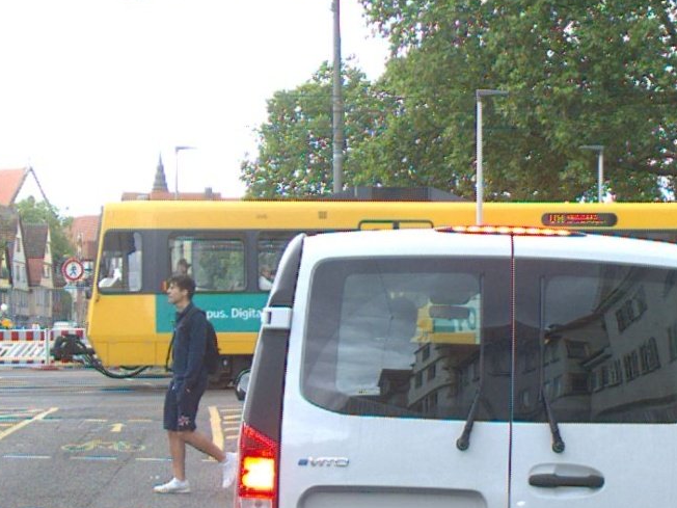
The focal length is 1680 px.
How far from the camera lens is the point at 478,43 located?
1737 inches

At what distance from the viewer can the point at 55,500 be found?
14.1 meters

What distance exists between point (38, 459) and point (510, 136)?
29.0 meters

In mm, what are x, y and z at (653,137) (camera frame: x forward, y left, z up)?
(50413, -9511, 3349)

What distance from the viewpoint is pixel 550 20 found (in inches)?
1844

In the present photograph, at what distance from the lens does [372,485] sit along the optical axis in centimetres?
541

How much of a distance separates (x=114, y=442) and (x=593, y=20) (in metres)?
28.9

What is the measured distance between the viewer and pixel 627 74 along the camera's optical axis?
43514mm

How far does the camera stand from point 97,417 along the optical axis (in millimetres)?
24941

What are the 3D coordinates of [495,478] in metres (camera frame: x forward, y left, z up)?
(5.39, -0.51, -0.69)

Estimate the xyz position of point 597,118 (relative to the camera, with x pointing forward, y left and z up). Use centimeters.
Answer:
(4180, -646, 322)

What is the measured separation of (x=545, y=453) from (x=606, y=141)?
38.5 meters

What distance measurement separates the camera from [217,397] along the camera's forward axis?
48.6ft

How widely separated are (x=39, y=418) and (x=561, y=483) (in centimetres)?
2003

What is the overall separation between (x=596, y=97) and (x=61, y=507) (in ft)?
99.0

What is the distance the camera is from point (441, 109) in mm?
50604

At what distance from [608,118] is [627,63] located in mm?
1545

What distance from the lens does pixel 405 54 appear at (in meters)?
45.5
